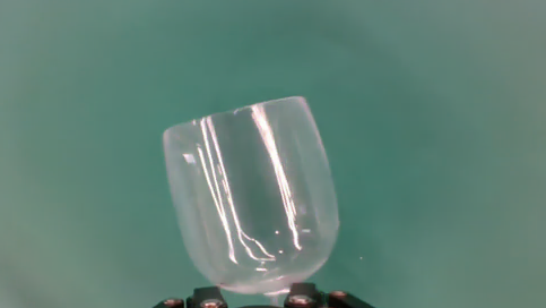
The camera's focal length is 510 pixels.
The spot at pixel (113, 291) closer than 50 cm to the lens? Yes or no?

Yes

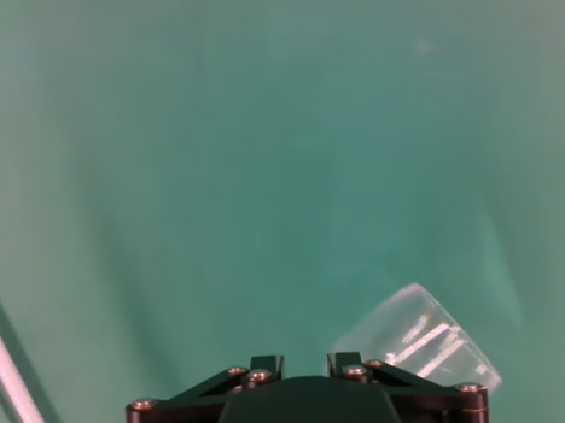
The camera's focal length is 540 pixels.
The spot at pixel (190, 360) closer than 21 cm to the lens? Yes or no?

No

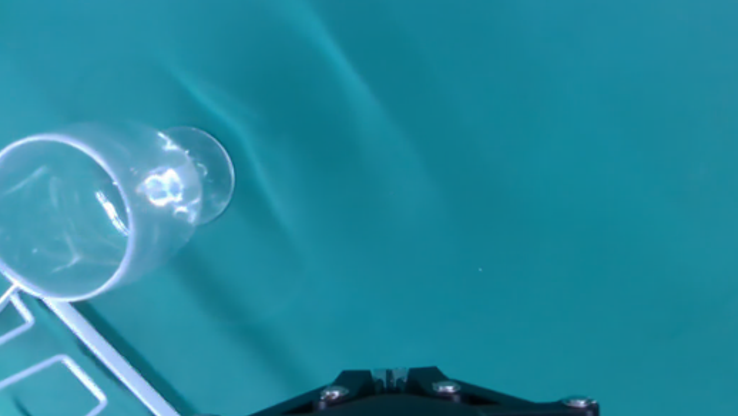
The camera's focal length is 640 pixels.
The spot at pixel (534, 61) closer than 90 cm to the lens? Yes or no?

Yes

